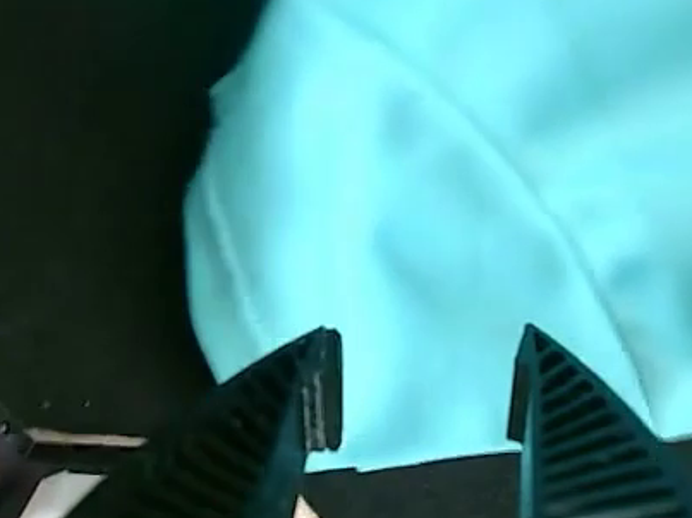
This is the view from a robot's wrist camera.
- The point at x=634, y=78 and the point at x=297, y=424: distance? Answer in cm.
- 9.7 cm
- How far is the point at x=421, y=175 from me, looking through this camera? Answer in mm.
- 171 mm
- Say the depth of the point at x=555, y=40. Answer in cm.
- 15.2 cm
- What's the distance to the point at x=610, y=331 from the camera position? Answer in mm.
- 188 mm
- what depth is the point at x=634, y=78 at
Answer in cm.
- 15.5 cm
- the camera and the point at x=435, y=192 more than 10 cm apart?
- Yes
